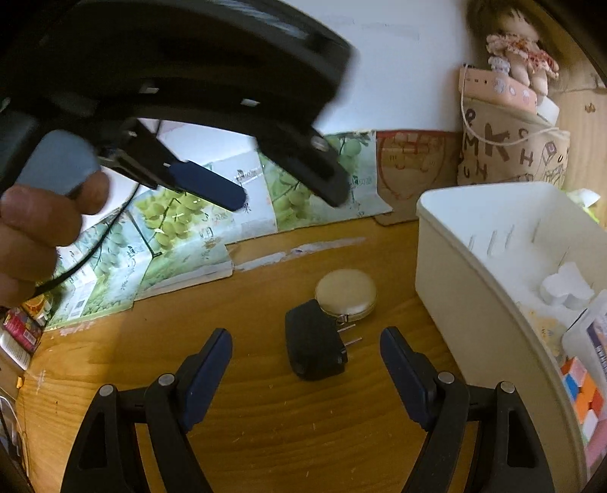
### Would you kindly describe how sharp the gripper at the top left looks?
Somewhat blurry, as if moving or too close.

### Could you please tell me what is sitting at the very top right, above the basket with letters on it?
It is a small doll with dark hair and a patterned outfit.

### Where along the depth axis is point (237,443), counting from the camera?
122mm

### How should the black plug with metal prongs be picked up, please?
Grip its plastic body, avoiding the prongs.

